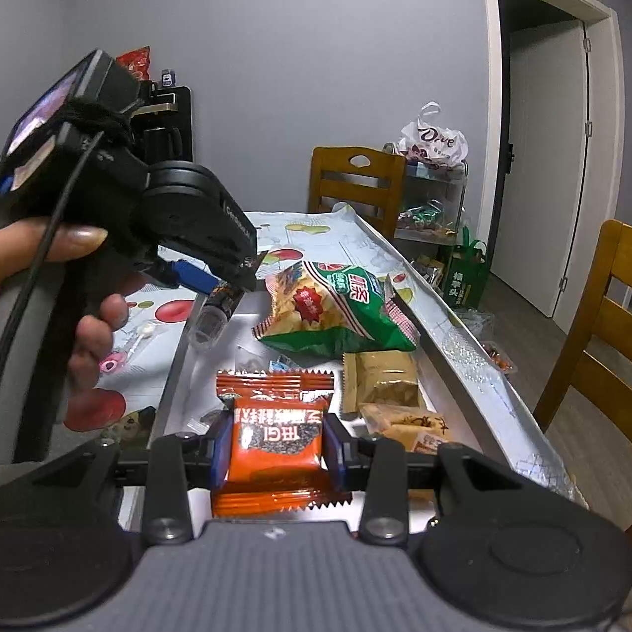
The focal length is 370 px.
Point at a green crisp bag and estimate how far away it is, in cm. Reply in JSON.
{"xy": [328, 310], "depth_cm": 29.0}
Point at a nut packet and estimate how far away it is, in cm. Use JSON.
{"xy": [375, 377], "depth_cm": 25.5}
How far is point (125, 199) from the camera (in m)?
0.150
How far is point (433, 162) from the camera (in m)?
1.201
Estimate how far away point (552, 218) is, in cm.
189.2
